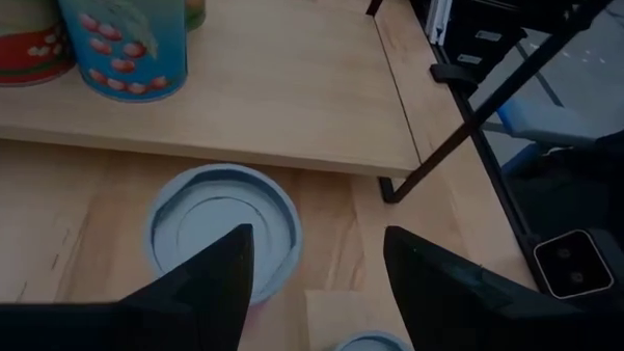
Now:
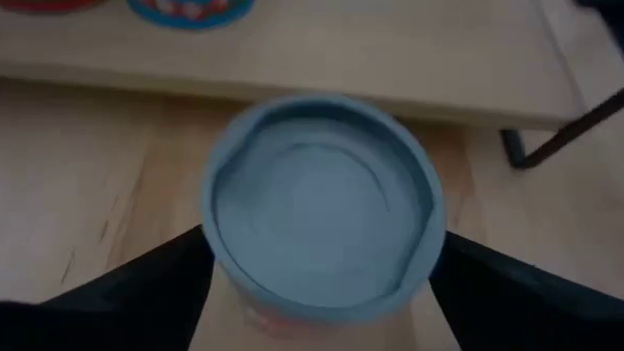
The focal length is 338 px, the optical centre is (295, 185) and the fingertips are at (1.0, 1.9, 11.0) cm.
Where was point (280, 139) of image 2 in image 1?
[201, 194]
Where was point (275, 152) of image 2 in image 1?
[197, 203]
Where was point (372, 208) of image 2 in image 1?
[261, 236]
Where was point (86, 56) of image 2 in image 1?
[47, 121]
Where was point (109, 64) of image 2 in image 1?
[66, 128]
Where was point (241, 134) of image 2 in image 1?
[174, 192]
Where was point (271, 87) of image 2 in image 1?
[199, 147]
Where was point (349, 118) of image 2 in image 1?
[248, 181]
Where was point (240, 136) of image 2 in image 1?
[173, 193]
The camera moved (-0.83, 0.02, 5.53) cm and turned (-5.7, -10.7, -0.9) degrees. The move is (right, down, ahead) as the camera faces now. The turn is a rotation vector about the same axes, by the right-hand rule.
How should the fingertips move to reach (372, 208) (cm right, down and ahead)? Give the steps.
Match in image 1: (261, 236)
Lens distortion: small
Corrected for the turn = (261, 236) rotated by (5.7, 10.7, 0.9) degrees = (324, 202)
Shift in x = 324 - 372 = -48 px
Pixels from centre = 324 - 295 = 29 px
Depth = (focal length * move right - pixels from centre * move ahead) / shift = (338 * (-0.83) - 29 * 5.53) / (-48) = (-280.54 - 160.37) / (-48) = -440.91 / (-48) = 9.2 cm
Right of the camera = (x - centre x) * depth / focal length = (372 - 295) * 9.2 / 338 = 2.1 cm
Down from the camera = (y - centre y) * depth / focal length = (208 - 185) * 9.2 / 338 = 0.6 cm
From the fingertips = (right, down, depth) - fingertips = (2.1, 0.6, 9.2) - (1.0, 1.9, 11.0) = (1.1, -1.3, -1.8) cm
Would the fingertips close on that exact spot? no
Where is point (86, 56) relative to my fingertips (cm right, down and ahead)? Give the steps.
Match in image 1: (47, 121)
Lens distortion: small
Corrected for the turn = (47, 121) rotated by (5.7, 10.7, 0.9) degrees = (130, 91)
Shift in x = 130 - 86 = 44 px
Pixels from centre = 130 - 295 = -165 px
Depth = (focal length * move right - pixels from centre * move ahead) / shift = (338 * (-0.83) - (-165) * 5.53) / 44 = (-280.54 - (-912.45)) / 44 = 631.91 / 44 = 14.4 cm
Right of the camera ≈ -9.1 cm
Down from the camera ≈ -5.6 cm
From the fingertips = (right, down, depth) - fingertips = (-9.1, -5.6, 14.4) - (1.0, 1.9, 11.0) = (-10.1, -7.5, 3.4) cm
Would the fingertips close on that exact spot? no
